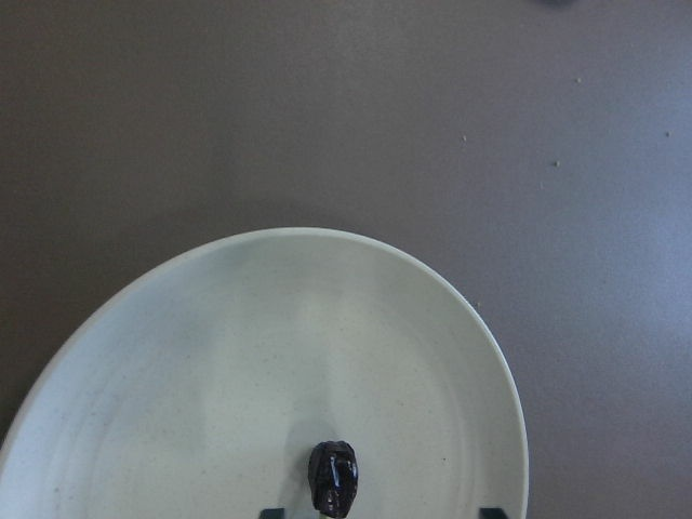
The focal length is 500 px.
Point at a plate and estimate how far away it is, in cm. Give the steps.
Position in the image: (273, 343)
Opposite edges: (42, 373), (509, 373)
Size in pixels = 509 - 42 = 467 px
Real size ~ 18.6 cm
Depth = focal length * real size / size in pixels = 500 * 18.6 / 467 = 19.9 cm
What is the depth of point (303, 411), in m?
0.208
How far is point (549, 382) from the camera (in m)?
0.262
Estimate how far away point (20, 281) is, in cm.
17.0
